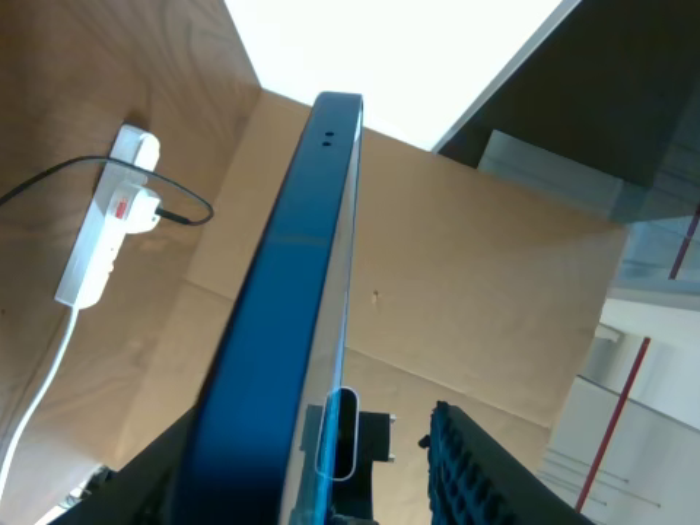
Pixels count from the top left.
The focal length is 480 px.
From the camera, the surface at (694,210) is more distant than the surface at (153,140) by 190 centimeters.
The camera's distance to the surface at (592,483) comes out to 289 centimeters.
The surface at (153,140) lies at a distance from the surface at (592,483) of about 326 centimeters.
